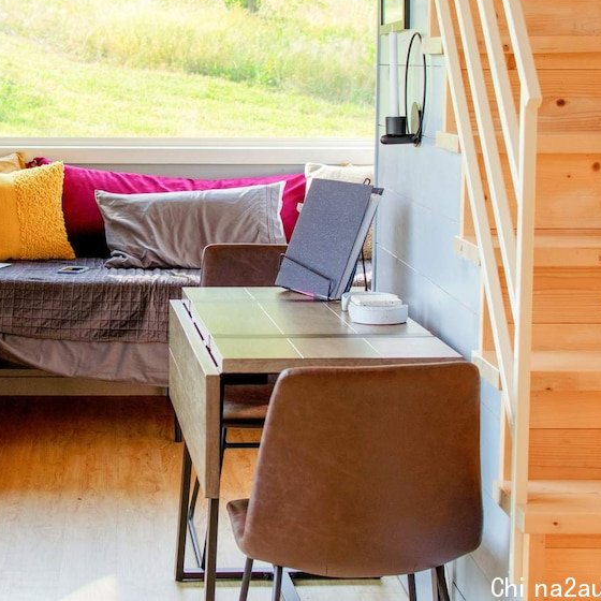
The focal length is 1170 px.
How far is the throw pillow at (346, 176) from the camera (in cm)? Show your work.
Edge pixels: (365, 165), (365, 259)
Actual span ≈ 39.0 cm
Apparent span = 259 - 165 = 94 px
Distance = focal length × actual span / apparent span = 1170 × 39.0 / 94 = 485.4 cm
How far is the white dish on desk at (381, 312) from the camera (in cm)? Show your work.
Edge pixels: (347, 314), (408, 314)
Actual span ≈ 14.4 cm
Apparent span = 408 - 347 = 61 px
Distance = focal length × actual span / apparent span = 1170 × 14.4 / 61 = 276.2 cm
